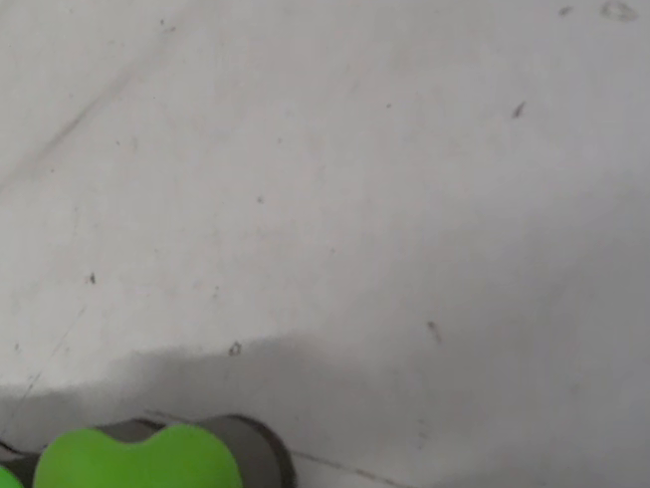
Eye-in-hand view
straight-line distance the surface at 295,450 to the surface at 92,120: 6.9 cm
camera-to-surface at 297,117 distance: 11.2 cm
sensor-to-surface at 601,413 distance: 9.7 cm
